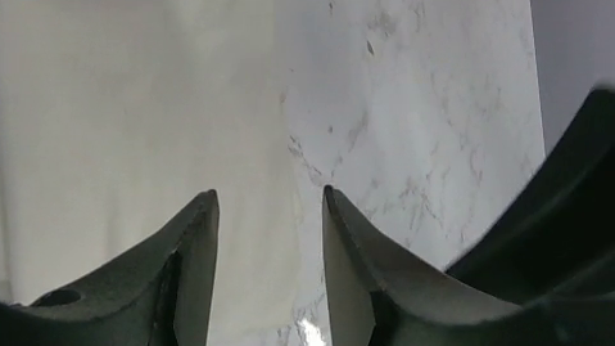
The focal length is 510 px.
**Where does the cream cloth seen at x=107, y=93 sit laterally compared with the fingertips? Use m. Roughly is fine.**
0.08 metres left

